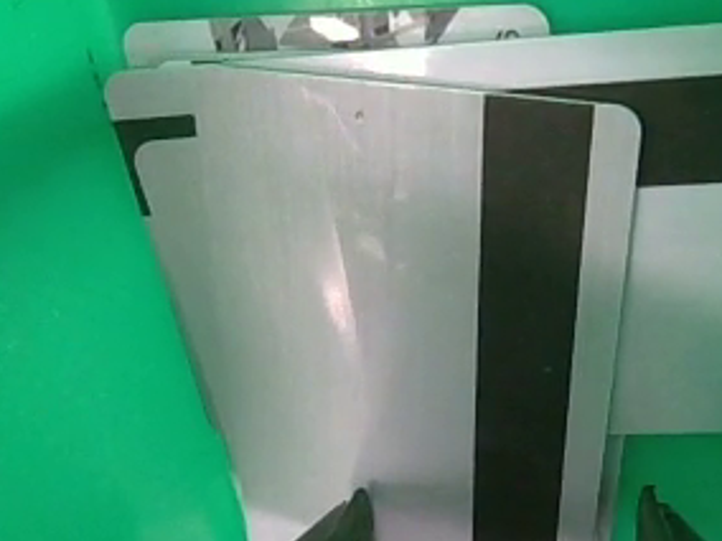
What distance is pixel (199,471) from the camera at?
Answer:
It's about 15.0 centimetres away.
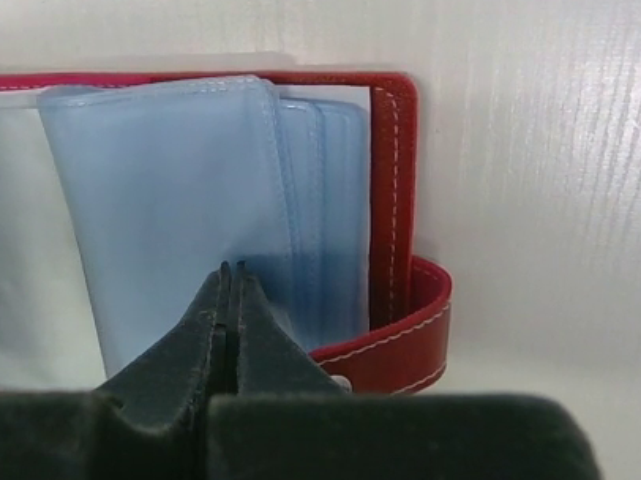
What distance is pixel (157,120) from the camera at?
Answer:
It's about 13.8 centimetres away.
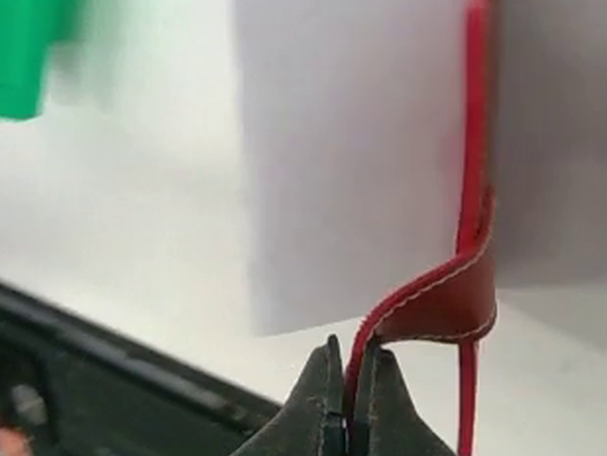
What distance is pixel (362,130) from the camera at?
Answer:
It's about 19.9 centimetres away.
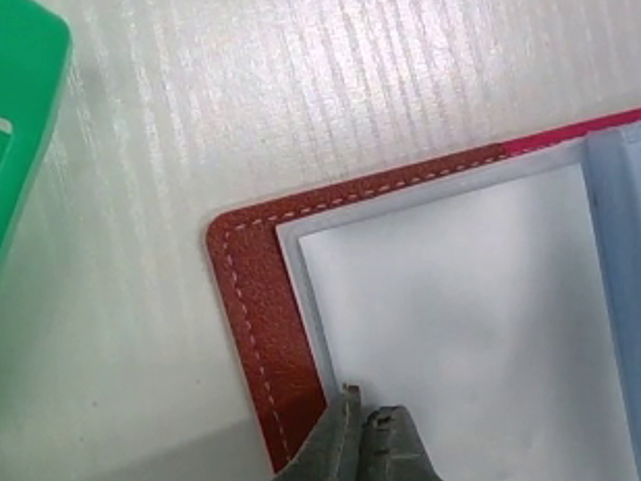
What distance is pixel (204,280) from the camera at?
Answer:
It's about 14.6 centimetres away.
